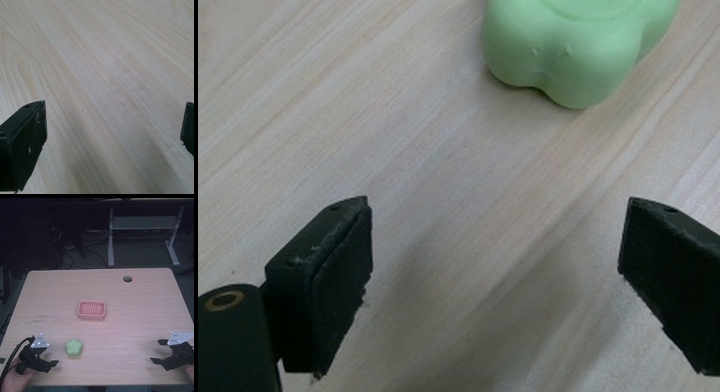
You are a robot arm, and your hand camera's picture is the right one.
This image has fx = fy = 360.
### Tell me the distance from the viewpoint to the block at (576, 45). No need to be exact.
Somewhere near 107 mm.

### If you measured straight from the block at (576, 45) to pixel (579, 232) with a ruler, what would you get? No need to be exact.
Around 62 mm, point to point.

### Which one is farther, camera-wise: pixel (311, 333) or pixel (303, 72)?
My answer is pixel (303, 72).

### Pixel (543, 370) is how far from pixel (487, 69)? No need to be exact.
Just about 112 mm.

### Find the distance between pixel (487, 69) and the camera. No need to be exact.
About 142 mm.

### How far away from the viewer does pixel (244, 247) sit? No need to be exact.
I'd say 126 mm.

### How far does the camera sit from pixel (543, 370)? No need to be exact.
Close to 115 mm.

